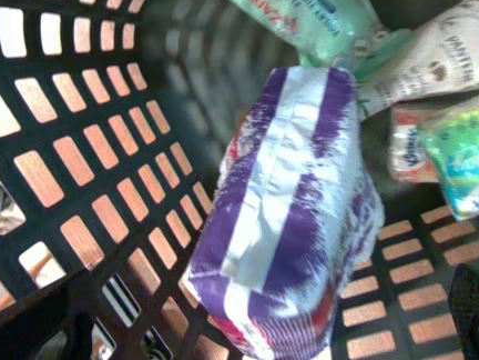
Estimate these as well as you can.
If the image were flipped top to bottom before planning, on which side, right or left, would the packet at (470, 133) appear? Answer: right
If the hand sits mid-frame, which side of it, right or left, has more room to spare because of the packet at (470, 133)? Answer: left
